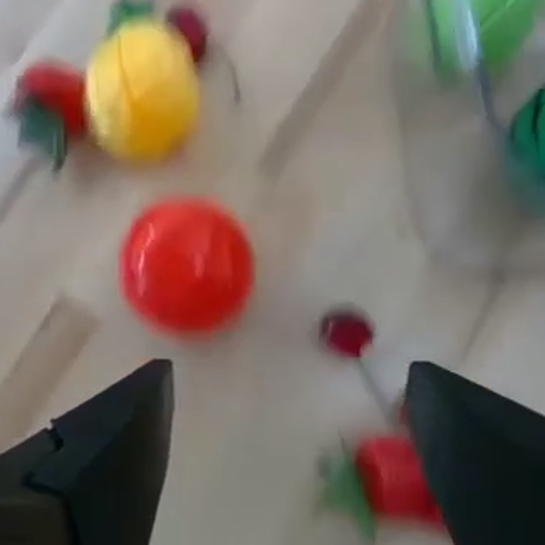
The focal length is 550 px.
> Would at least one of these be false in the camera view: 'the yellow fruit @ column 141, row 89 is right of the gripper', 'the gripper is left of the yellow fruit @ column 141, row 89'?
Yes
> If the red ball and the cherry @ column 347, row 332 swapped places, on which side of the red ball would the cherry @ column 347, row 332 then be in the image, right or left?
Left
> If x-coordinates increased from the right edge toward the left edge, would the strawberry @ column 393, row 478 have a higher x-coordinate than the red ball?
No
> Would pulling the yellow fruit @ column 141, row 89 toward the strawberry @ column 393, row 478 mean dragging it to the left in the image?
No
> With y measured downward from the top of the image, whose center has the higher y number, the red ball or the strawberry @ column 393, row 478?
The strawberry
